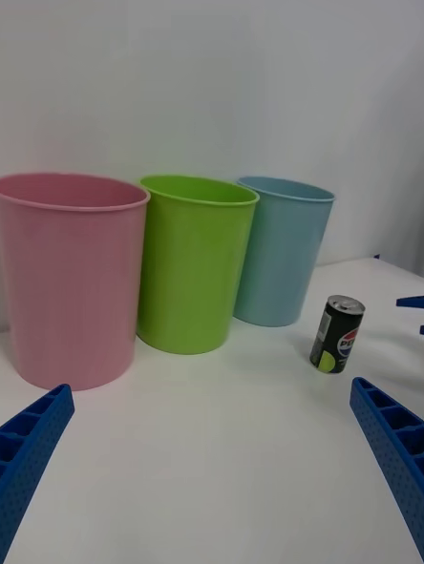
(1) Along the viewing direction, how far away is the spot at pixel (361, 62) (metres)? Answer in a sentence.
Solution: The camera sees the spot at pixel (361, 62) at a depth of 0.728 metres.
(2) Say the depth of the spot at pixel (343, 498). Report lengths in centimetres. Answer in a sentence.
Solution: The z-distance from the camera to the spot at pixel (343, 498) is 34.6 centimetres.
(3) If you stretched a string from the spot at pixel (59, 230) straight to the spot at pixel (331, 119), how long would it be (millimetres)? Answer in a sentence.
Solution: The real-world distance between the spot at pixel (59, 230) and the spot at pixel (331, 119) is approximately 617 millimetres.
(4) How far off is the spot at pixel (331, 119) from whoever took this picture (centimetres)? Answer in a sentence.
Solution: Along the camera's viewing axis, the spot at pixel (331, 119) is 74.7 centimetres out.
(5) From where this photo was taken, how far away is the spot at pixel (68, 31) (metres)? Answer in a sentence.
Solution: The camera sees the spot at pixel (68, 31) at a depth of 0.433 metres.
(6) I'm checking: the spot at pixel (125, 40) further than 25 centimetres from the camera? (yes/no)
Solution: Yes.
